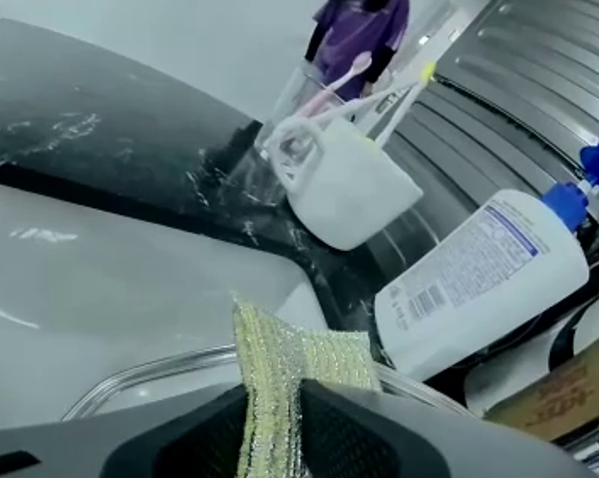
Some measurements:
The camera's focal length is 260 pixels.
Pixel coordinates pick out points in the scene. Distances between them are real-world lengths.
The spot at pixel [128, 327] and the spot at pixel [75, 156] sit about 10.6 cm from each other.
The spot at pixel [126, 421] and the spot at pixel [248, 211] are 15.5 cm apart.
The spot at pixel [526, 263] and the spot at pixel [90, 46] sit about 47.1 cm from each other.
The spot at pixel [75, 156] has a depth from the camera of 11.4 cm.
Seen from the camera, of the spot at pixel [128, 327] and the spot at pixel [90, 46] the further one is the spot at pixel [90, 46].
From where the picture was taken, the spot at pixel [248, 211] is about 19.1 cm away.
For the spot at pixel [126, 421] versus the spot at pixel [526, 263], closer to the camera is the spot at pixel [126, 421].
